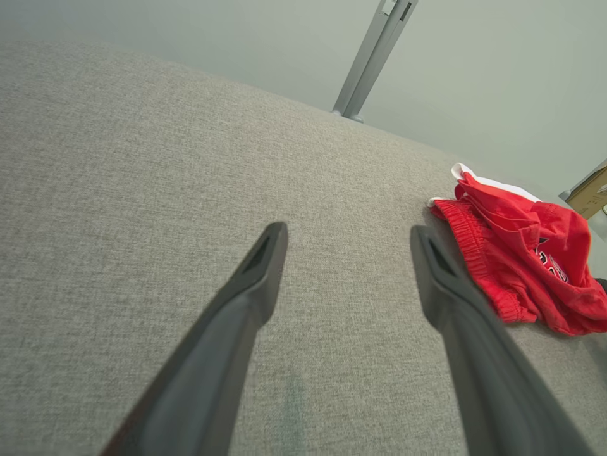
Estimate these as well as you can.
Q: Is the surface at (423,85) farther from the camera than the garment near (521,260)?
Options: Yes | No
A: Yes
Q: how far away is the metal post near (374,56) from the camera in this shot
Options: 2683 millimetres | 1643 millimetres | 616 millimetres | 1006 millimetres
A: 616 millimetres
Q: How far does the metal post near (374,56) sit from the surface at (423,85)?
Options: 98 millimetres | 142 millimetres
A: 142 millimetres
Q: How far off is the surface at (207,85) from whoever took this picture?
Options: 881 millimetres | 510 millimetres | 1522 millimetres | 295 millimetres
A: 295 millimetres
